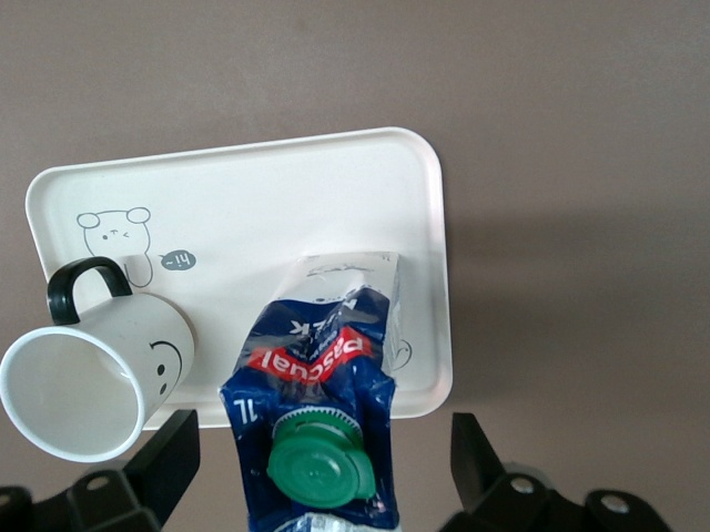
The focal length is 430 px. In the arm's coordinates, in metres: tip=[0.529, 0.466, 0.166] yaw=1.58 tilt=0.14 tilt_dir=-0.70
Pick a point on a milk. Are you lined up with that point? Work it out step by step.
Milk: at (317, 378)
Spot straight below the gripper: (329, 423)
Gap right in the image ~ -0.003 m
Gap up in the image ~ 0.020 m
Image right, in the arm's axes = (cos(yaw), sin(yaw)) = (cos(1.58), sin(1.58)) = (-0.009, 1.000)
Image up, in the arm's axes = (-sin(yaw), cos(yaw)) = (-1.000, -0.009)
Move = gap right * image right + gap up * image up = -0.003 * (-0.009, 1.000) + 0.020 * (-1.000, -0.009) = (-0.020, -0.003) m
Target = tip + move = (0.529, 0.466) + (-0.020, -0.003) = (0.509, 0.463) m
Distance to move = sqrt((-0.020)**2 + (-0.003)**2) = 0.02022 m
Lined up (within 0.02 m)? 0.02022 >= 0.02, so no
